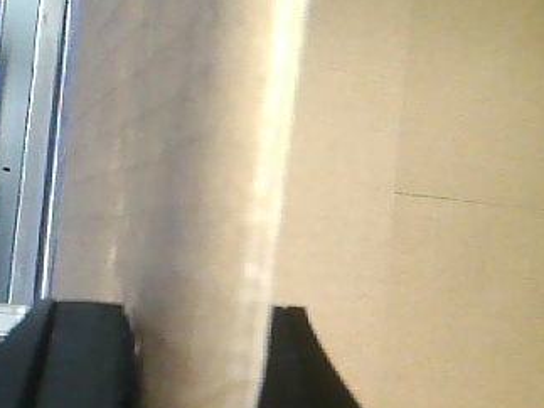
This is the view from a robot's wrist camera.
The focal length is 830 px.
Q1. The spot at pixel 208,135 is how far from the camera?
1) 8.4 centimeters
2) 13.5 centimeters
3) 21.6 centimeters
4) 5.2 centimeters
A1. 1

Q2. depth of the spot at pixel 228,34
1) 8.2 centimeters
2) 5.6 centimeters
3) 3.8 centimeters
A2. 1

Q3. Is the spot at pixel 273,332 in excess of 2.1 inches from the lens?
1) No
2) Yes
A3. 2

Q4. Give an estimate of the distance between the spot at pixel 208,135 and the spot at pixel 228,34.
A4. 1.0 centimeters

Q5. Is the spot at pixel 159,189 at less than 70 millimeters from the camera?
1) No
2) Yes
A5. 1

